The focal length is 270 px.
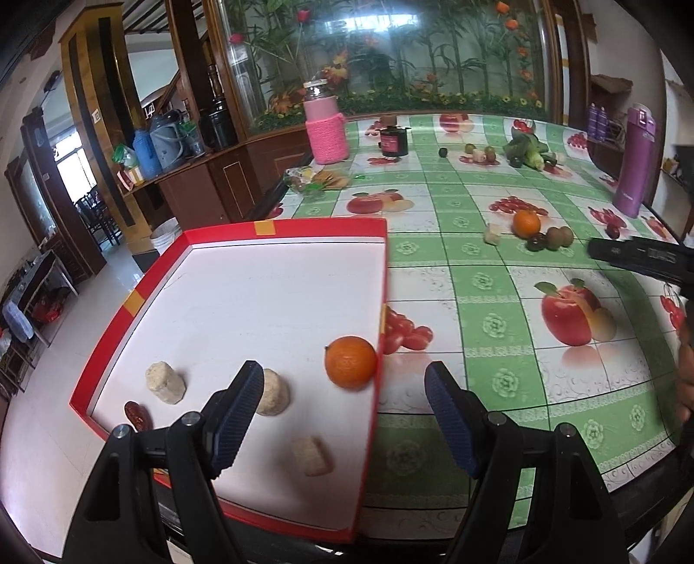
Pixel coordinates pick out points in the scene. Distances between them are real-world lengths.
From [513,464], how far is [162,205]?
230.3 cm

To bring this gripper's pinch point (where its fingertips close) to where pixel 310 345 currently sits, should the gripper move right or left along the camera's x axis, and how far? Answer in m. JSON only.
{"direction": "left", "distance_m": 0.024}

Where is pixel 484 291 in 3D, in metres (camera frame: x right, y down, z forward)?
(0.120, -0.001, 0.207)

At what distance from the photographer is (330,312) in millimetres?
213

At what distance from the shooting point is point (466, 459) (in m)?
0.06

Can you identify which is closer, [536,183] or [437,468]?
[437,468]

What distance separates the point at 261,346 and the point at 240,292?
0.07m

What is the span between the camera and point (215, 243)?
30.7 centimetres

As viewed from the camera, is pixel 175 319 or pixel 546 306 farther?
pixel 175 319

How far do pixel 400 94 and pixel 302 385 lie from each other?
4.768 ft

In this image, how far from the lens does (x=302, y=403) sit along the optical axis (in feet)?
0.53

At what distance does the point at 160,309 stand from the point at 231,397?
22.5 cm

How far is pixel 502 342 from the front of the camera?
0.559 ft

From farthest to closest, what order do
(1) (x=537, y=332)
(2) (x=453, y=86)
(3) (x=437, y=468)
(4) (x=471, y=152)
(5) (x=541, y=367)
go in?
(2) (x=453, y=86)
(4) (x=471, y=152)
(1) (x=537, y=332)
(5) (x=541, y=367)
(3) (x=437, y=468)

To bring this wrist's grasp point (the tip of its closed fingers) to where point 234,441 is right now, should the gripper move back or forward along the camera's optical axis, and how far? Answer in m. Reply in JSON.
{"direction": "back", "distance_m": 0.056}

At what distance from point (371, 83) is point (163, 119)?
3.893 feet

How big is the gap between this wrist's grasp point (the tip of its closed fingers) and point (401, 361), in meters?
0.06

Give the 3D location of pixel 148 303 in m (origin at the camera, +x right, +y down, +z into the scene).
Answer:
(-0.222, 0.011, 0.244)

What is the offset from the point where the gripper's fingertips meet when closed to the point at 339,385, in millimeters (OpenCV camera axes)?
(-3, 20, 22)

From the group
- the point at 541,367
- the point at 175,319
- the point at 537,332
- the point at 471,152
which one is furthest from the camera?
the point at 471,152

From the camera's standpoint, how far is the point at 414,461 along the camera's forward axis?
0.13 m

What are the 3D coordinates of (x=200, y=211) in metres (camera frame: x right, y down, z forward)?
(-0.878, -0.500, 1.403)

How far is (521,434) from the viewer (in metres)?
0.06

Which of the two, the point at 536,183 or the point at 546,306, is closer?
the point at 546,306

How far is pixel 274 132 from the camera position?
120.9cm

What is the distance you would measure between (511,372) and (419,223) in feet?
0.66

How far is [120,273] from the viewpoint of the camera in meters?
2.06
